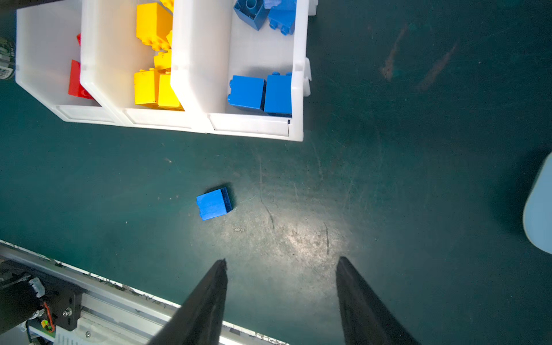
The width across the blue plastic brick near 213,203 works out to 0.04 m.
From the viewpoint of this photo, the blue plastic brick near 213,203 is 0.26 m away.
